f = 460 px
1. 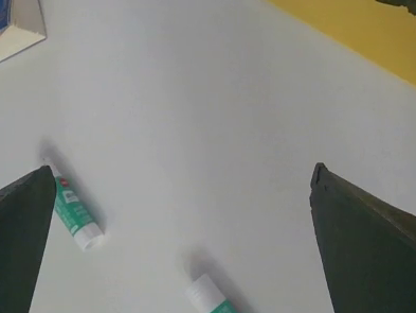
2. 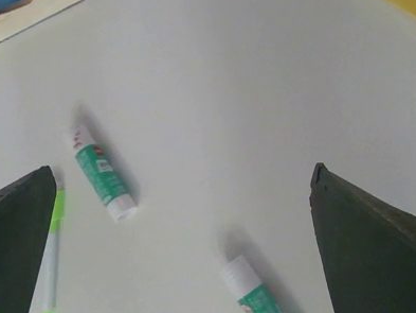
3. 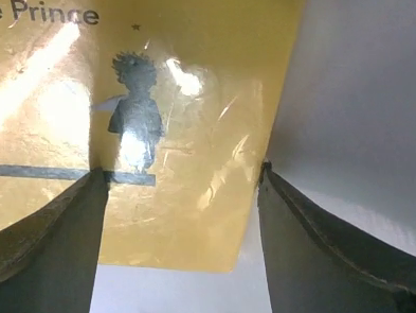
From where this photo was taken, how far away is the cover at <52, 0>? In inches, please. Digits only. 4.1
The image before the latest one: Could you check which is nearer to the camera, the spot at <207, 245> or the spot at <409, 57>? spot at <409, 57>
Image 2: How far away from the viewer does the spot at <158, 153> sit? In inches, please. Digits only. 13.1
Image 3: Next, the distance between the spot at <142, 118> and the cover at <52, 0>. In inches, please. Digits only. 1.6
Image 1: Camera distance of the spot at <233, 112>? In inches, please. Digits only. 12.4
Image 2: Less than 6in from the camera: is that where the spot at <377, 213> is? Yes
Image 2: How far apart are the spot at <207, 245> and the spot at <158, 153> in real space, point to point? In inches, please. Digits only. 2.9
